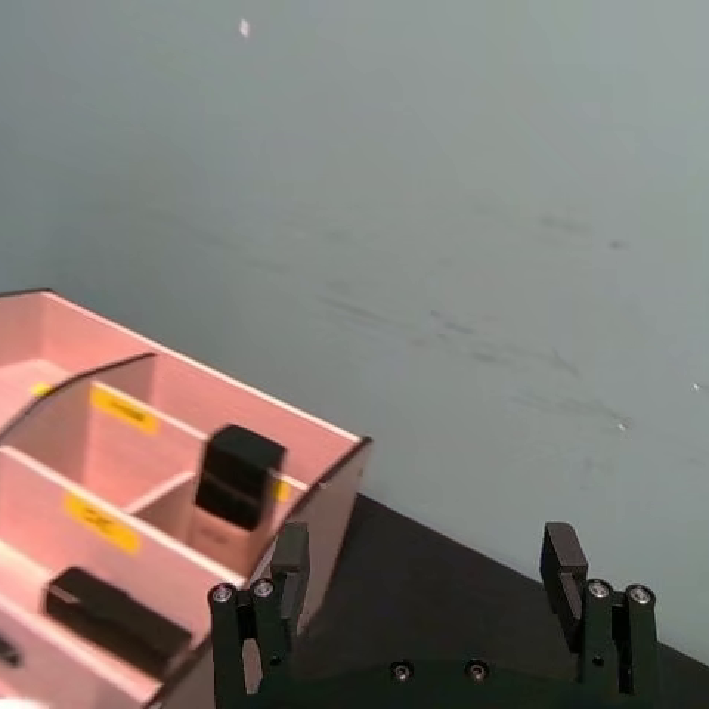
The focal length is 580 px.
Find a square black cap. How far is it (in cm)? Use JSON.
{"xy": [238, 476], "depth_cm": 29.3}
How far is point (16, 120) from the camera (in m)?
0.613
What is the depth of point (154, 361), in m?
0.398
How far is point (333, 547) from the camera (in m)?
0.371
